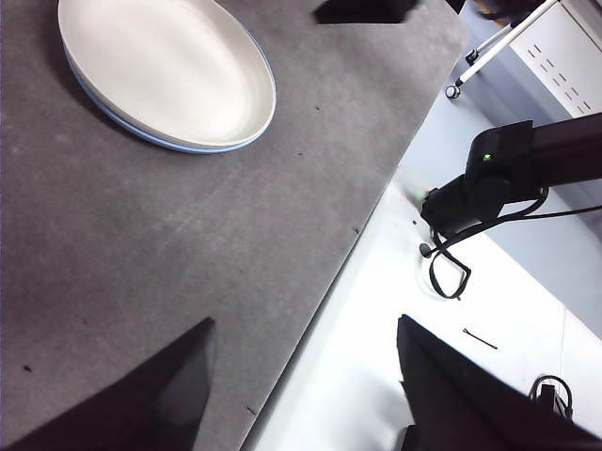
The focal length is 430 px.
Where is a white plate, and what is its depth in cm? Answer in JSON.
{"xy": [169, 70], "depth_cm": 42.0}
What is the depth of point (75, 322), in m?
0.297
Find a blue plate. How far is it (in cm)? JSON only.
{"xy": [202, 147], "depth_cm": 39.1}
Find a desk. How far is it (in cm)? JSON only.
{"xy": [142, 264], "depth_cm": 33.6}
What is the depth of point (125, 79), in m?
0.387
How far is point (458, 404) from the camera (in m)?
0.081
